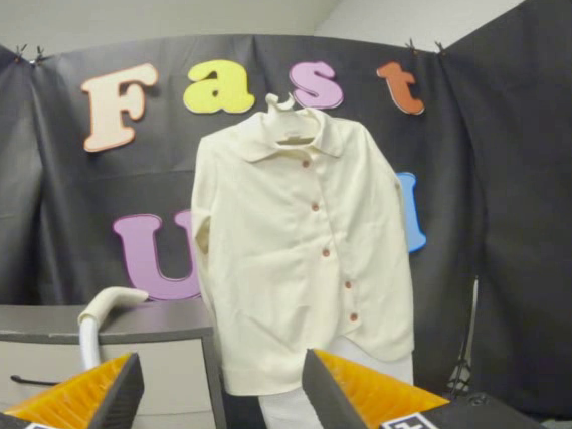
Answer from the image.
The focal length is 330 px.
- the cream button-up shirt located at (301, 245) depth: 59.1 centimeters
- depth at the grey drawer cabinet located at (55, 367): 31.8 centimeters
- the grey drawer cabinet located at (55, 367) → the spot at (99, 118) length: 83.6 centimeters
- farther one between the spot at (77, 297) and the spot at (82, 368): the spot at (77, 297)
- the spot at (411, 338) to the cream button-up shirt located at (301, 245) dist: 32.3 centimeters
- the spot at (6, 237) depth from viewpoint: 62.0 centimeters
